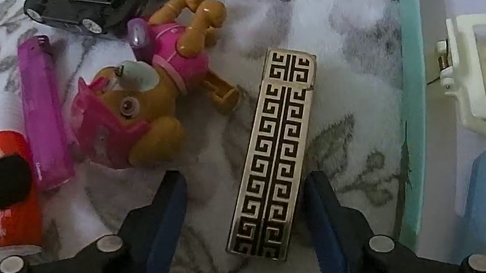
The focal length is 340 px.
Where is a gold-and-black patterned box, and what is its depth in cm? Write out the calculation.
Position in the image: (274, 142)
Opposite edges: (248, 149), (303, 159)
Size in pixels = sqrt((303 - 248)**2 + (159 - 149)**2) = 56 px
Actual size ~ 2.0 cm
Depth = focal length * actual size / size in pixels = 340 * 2.0 / 56 = 12.1 cm
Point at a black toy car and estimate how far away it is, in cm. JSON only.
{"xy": [86, 4], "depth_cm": 14.3}
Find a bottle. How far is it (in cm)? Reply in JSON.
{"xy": [8, 142], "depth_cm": 12.2}
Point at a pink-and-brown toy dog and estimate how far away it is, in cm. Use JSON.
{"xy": [136, 110], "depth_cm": 11.2}
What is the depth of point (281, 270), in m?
0.11
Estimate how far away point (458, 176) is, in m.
0.12
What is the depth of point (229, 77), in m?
0.15
